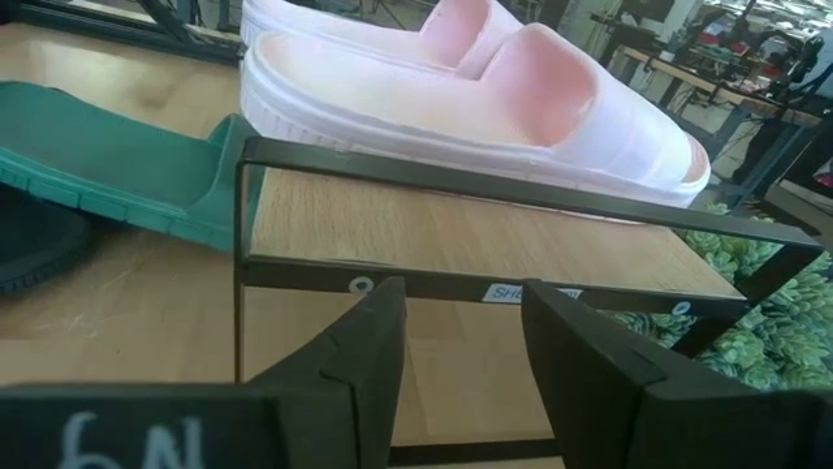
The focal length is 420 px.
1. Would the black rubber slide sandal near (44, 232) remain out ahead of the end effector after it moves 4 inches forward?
yep
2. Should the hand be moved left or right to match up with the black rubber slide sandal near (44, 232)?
left
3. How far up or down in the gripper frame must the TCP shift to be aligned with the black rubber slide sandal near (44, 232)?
down 1.5 inches
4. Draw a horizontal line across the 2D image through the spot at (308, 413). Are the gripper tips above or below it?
above
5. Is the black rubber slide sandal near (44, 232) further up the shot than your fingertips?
yep
